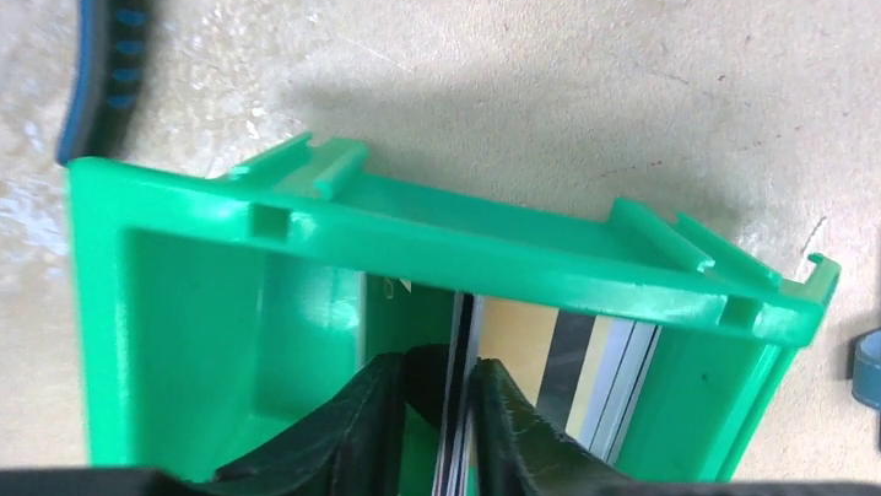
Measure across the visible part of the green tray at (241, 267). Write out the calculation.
Actual span ~ 15.0 cm
Edges: (80, 307), (824, 309)
Apparent span = sqrt((824 - 80)**2 + (309 - 307)**2) = 744 px
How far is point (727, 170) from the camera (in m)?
0.169
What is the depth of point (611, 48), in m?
0.155
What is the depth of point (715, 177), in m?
0.170
